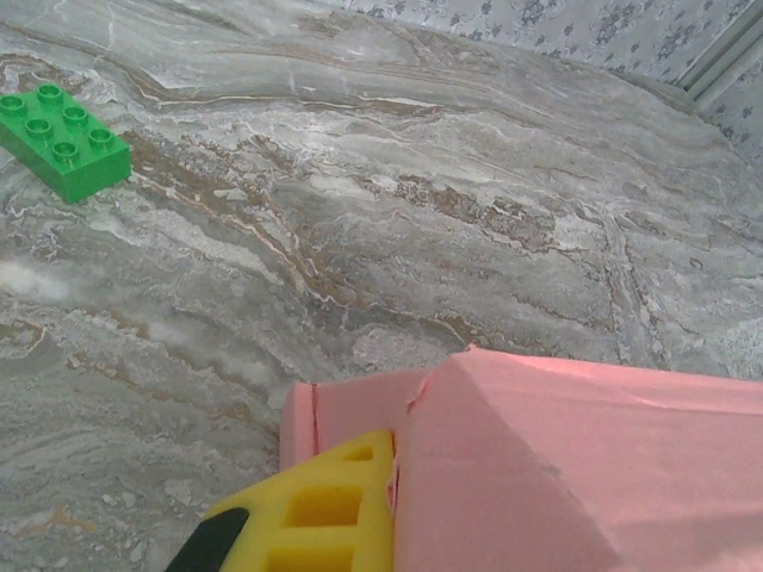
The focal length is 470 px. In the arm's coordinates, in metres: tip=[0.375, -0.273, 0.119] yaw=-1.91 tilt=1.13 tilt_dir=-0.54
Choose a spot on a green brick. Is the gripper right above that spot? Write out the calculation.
Green brick: at (63, 141)
Where the gripper would land: (393, 462)
Error right in the image ≈ -0.120 m
Error up in the image ≈ 0.139 m
Image right, in the arm's axes = (cos(yaw), sin(yaw)) = (cos(-1.91), sin(-1.91)) = (-0.333, -0.943)
Image up, in the arm's axes = (-sin(yaw), cos(yaw)) = (0.943, -0.333)
Move = error right · image right + error up · image up = -0.120 · (-0.333, -0.943) + 0.139 · (0.943, -0.333) = (0.171, 0.067) m
New position = tip + move = (0.375, -0.273) + (0.171, 0.067) = (0.546, -0.206) m
Distance to move = √(0.171² + 0.067²) = 0.184 m
Lined up (within 0.02 m)? 0.184 ≥ 0.02, so no
